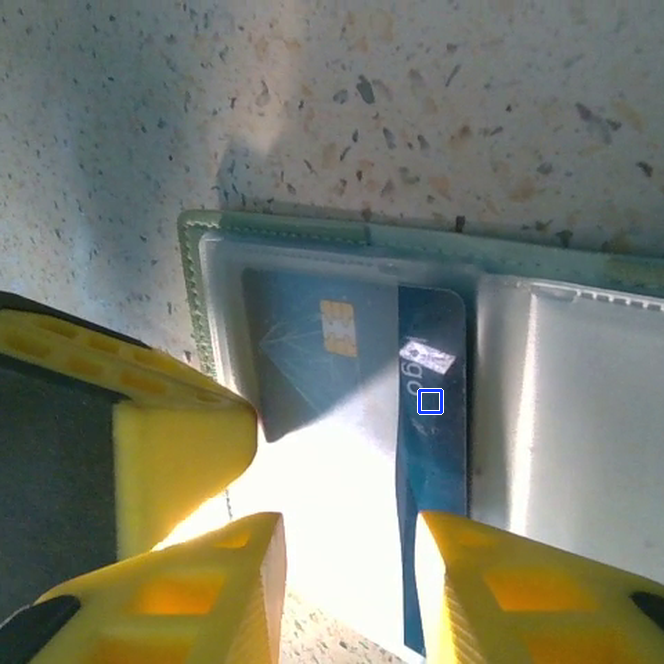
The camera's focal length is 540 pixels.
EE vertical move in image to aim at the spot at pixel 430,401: up
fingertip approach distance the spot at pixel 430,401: 0.7 in
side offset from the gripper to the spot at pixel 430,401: 0.6 in right
